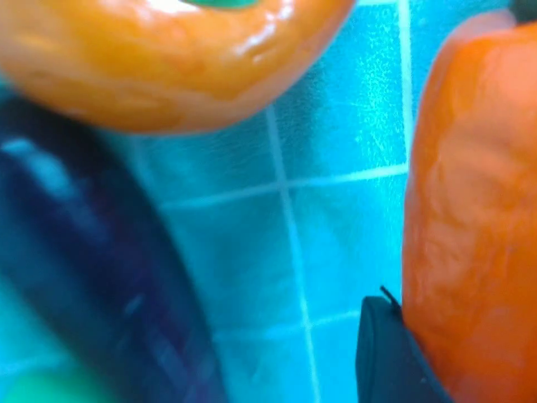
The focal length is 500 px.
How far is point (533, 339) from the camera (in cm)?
8.7
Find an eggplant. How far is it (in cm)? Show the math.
Pixel: (46, 200)
Edges: (26, 302), (150, 203)
Size in pixels = sqrt((150 - 26)**2 + (302 - 203)**2) = 159 px
True size ~ 4.2 cm
Distance = focal length * true size / size in pixels = 500 * 4.2 / 159 = 13.2 cm
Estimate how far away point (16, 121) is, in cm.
12.0
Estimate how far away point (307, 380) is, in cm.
17.8
